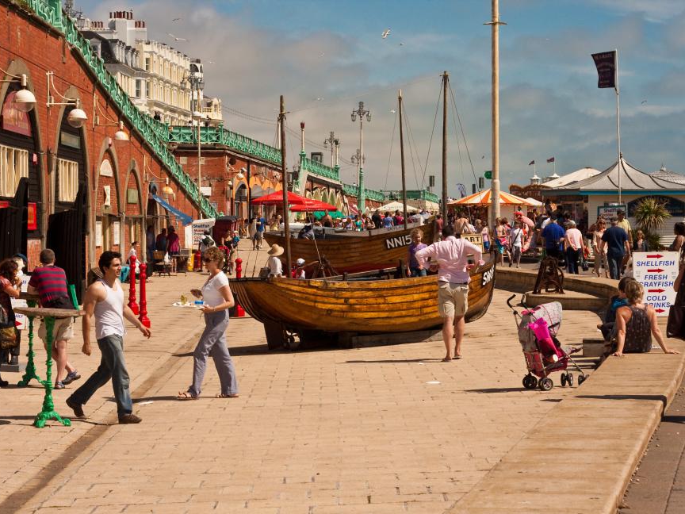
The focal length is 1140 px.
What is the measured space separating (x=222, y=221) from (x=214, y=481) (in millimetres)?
37622

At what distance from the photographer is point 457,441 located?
9.62 meters

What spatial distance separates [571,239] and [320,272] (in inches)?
261

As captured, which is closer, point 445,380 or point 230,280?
point 445,380

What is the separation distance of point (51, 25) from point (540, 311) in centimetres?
2007

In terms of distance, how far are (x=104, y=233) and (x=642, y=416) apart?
96.5 feet

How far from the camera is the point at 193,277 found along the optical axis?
39.6m

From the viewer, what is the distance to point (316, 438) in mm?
10068

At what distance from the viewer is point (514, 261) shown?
3785cm

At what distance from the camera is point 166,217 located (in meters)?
46.0

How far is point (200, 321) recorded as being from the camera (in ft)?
80.6

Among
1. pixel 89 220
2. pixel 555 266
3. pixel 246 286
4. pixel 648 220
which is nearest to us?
pixel 246 286

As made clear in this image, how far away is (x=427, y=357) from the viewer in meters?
17.0

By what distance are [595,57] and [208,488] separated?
155 feet

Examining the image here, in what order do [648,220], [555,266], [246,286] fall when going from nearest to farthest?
[246,286]
[555,266]
[648,220]

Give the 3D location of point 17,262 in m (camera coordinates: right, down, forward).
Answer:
(-4.06, 0.06, 14.23)

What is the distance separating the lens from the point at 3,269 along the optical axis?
45.3 ft

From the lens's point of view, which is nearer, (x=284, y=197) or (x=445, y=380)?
(x=445, y=380)

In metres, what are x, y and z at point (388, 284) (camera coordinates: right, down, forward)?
(0.75, 0.44, 18.57)

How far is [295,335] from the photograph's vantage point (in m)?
21.9

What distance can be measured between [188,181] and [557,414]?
135 feet

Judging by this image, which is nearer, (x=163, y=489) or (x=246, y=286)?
(x=163, y=489)

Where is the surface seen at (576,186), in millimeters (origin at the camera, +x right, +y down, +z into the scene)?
(9635, -2919, 47312)
